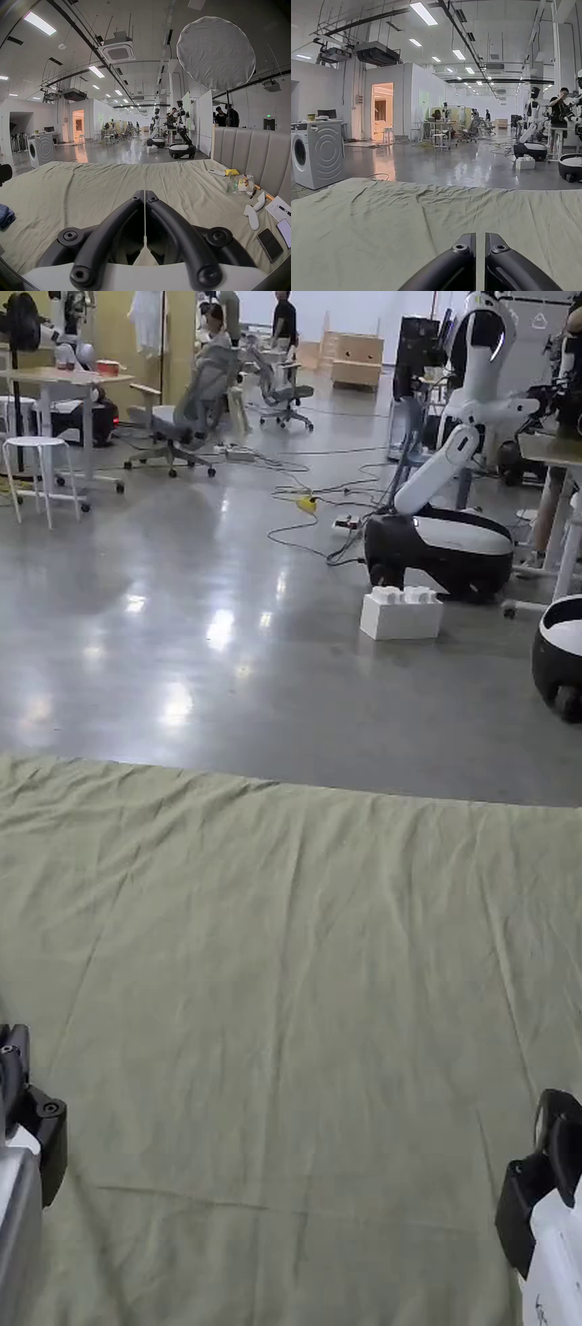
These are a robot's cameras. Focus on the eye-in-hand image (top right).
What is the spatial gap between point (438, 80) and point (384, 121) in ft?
8.91

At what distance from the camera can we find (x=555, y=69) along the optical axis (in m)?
5.16

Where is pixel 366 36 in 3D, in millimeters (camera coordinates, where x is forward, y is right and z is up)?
(6747, -2863, 4116)

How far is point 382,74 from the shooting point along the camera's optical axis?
24.754 feet

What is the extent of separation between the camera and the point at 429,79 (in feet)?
26.17

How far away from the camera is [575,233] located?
48.3 cm

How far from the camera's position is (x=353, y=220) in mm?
685

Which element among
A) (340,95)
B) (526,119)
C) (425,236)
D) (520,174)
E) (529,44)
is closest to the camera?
(425,236)

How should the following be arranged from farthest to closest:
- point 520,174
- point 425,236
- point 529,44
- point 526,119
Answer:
point 529,44, point 526,119, point 520,174, point 425,236

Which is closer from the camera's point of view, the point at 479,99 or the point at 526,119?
the point at 526,119

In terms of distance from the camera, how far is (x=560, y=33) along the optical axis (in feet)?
15.44

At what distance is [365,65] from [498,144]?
6210 mm

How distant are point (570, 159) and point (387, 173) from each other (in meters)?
2.96

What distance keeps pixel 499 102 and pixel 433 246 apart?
708.8 cm

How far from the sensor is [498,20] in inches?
233.51

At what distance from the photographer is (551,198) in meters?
0.79

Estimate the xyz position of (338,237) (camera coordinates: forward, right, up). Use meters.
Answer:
(0.565, -0.334, -0.291)

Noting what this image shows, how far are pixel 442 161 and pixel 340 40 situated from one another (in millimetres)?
6199

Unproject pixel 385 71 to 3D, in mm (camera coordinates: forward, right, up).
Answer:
(7511, -2144, 2926)

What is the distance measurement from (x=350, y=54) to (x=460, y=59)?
443.5 cm

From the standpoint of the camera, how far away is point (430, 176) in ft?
10.56

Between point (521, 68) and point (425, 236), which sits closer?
point (425, 236)
